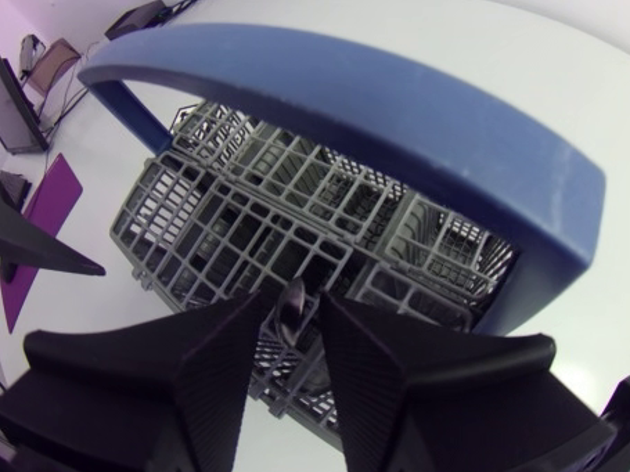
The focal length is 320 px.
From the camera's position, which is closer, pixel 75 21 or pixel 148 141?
pixel 148 141

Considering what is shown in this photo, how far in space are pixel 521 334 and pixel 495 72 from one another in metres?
0.28

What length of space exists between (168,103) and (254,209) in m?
0.40

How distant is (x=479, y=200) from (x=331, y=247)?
0.10 m

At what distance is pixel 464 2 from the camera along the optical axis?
33.8 cm

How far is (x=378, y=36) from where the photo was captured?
0.35 meters

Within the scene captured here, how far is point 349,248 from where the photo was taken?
125mm

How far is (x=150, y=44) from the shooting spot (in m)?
0.06

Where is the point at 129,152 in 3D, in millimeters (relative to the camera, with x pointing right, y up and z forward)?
(-287, 126, 416)

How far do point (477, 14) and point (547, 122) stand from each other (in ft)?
0.70

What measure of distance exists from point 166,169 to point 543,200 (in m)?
0.20

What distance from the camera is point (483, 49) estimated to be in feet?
0.97

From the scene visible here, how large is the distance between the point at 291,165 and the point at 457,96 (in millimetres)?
135

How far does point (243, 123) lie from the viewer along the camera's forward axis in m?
0.18

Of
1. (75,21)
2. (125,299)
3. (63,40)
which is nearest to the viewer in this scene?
(125,299)

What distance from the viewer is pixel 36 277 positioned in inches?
15.58

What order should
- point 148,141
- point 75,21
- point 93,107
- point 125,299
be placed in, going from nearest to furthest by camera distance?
point 148,141 → point 125,299 → point 93,107 → point 75,21

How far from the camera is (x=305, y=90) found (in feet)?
0.14

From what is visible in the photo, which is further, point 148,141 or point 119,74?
point 148,141

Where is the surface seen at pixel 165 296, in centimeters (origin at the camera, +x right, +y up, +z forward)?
(-7.8, -3.3, 15.2)

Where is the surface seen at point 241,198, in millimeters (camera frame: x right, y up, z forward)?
(-38, 19, 161)

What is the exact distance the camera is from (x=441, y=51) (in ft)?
1.02

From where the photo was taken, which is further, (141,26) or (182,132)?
(141,26)
